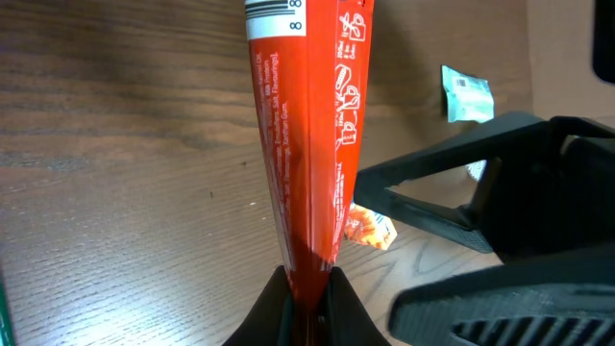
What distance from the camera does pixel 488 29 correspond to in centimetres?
59.0

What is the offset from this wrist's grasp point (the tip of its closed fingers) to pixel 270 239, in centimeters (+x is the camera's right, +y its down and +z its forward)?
(-3.5, 2.7, 18.9)

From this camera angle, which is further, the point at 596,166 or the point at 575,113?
the point at 575,113

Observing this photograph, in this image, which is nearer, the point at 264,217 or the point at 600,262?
the point at 600,262

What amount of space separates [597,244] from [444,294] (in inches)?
2.85

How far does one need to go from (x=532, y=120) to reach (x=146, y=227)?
0.772ft

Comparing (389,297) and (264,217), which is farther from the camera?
(389,297)

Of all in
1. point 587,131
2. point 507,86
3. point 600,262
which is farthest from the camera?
point 507,86

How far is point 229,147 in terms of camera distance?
0.258 meters

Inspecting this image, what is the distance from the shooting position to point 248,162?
0.269 m

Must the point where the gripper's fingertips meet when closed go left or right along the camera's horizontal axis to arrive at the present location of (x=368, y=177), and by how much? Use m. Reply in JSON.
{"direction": "right", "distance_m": 0.025}

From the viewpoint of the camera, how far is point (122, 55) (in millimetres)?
209

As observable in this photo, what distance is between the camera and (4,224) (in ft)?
0.567

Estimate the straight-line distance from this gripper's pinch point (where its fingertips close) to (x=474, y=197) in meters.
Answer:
0.096

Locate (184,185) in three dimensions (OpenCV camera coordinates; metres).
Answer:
(-0.094, 0.009, 0.236)

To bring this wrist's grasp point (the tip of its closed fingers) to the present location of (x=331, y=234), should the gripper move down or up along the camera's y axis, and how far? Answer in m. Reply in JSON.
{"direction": "up", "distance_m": 0.019}

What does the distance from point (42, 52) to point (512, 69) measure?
79.0cm

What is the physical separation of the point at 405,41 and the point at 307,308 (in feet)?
1.380

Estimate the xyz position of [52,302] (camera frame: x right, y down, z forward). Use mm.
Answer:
(-155, 78, 186)

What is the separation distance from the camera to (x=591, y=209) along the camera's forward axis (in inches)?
4.23

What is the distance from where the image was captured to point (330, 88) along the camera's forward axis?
67mm

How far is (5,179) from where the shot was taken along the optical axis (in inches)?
6.80

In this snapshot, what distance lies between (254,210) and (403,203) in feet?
0.537

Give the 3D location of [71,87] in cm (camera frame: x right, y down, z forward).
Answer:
(-14.8, -5.3, 19.1)

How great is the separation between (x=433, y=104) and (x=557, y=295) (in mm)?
432

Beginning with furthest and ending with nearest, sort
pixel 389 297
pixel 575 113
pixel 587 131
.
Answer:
pixel 575 113 > pixel 389 297 > pixel 587 131

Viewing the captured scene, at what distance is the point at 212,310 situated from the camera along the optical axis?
250 millimetres
